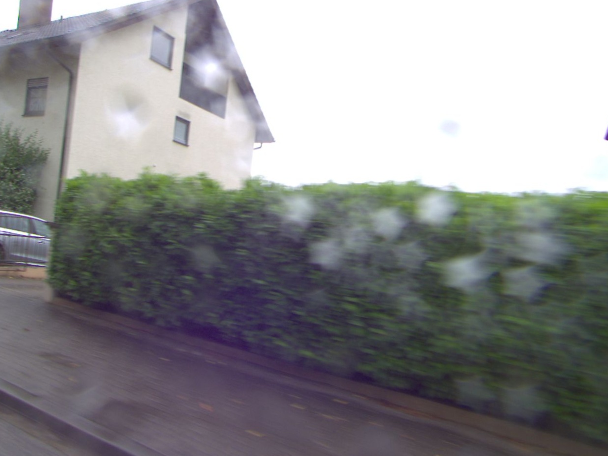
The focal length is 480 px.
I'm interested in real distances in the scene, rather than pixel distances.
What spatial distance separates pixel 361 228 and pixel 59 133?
1385 cm

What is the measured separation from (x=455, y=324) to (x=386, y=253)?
34.3 inches

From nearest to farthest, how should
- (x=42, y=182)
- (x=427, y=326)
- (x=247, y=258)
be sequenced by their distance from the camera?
(x=427, y=326) → (x=247, y=258) → (x=42, y=182)

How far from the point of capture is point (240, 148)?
23.9 m

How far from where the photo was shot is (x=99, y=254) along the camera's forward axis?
21.0ft

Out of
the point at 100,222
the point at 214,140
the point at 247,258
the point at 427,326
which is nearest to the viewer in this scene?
the point at 427,326

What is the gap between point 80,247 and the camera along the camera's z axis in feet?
21.7

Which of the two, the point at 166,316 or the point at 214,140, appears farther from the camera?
the point at 214,140

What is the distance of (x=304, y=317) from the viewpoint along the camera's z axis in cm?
512

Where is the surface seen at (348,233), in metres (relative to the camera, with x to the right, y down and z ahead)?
(0.45, 0.05, 5.08)

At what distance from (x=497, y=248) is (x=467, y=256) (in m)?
0.26

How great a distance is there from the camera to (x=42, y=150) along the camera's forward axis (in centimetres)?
1570

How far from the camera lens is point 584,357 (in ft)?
13.4

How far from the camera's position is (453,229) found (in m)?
4.66

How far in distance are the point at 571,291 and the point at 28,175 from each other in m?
15.5

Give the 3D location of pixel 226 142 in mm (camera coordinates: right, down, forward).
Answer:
(-3709, -3872, 22791)

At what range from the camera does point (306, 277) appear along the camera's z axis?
5.12 meters

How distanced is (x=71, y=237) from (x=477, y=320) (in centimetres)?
550

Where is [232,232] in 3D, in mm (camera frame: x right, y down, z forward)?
(-821, 51, 5481)

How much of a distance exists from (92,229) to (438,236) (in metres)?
4.62

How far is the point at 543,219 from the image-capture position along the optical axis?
4.40 metres

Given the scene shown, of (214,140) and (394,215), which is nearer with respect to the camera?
(394,215)

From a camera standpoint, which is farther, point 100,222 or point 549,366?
point 100,222
